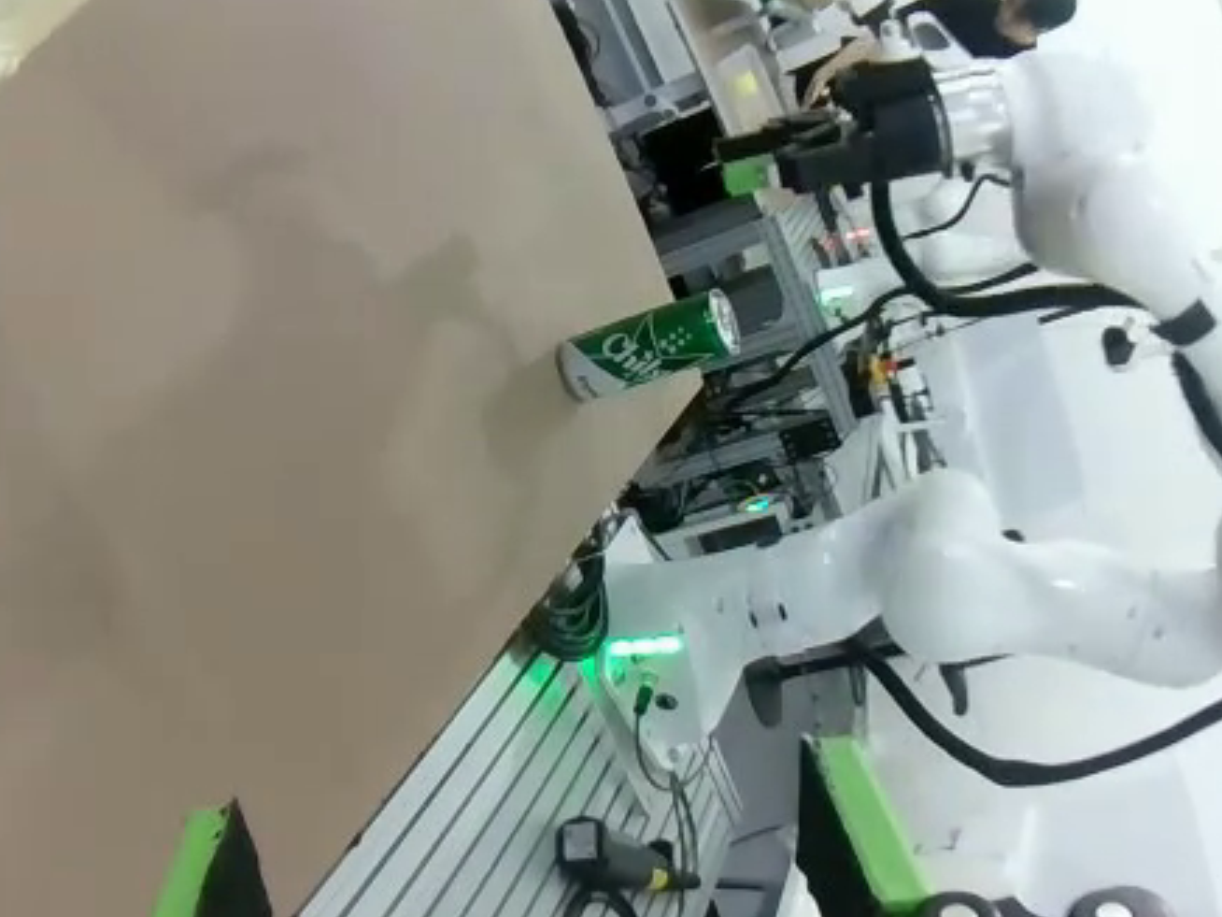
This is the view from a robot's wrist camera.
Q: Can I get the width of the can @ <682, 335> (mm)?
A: 51
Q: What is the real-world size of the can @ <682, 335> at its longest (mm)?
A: 140
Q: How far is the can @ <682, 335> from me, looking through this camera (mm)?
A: 732
